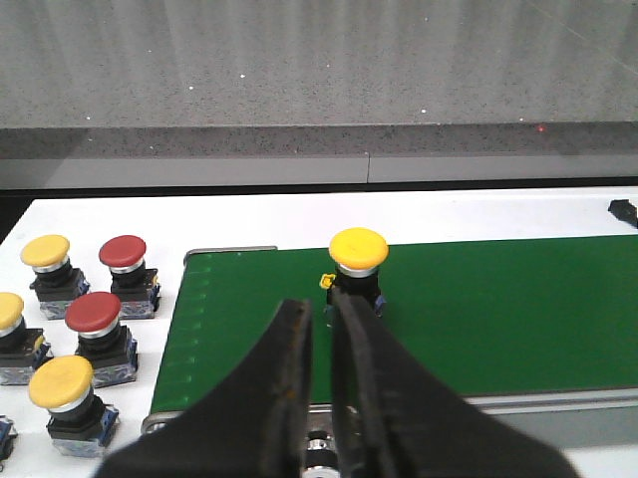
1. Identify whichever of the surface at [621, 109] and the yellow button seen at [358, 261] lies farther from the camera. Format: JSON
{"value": "surface at [621, 109]"}
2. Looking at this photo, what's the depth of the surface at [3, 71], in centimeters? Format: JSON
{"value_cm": 69.0}
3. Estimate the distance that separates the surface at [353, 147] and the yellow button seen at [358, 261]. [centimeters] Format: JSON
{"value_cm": 28.0}
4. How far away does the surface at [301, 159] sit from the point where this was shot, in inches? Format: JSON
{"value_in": 23.2}
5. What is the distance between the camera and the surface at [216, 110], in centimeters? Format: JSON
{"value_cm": 58.7}
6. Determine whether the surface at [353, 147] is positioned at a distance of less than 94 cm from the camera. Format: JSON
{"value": true}
